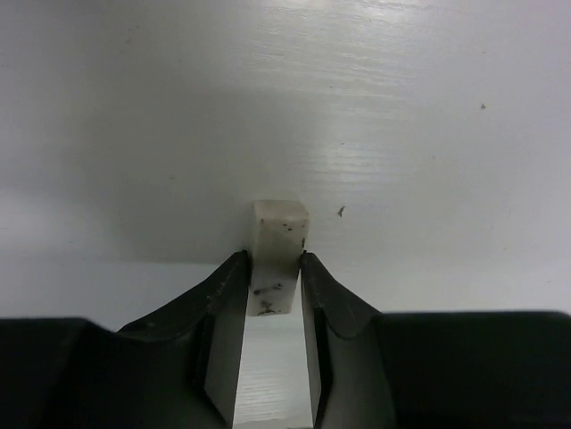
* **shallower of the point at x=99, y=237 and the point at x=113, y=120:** The point at x=113, y=120.
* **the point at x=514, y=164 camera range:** 15 cm.
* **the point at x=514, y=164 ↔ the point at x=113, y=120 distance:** 16 cm.
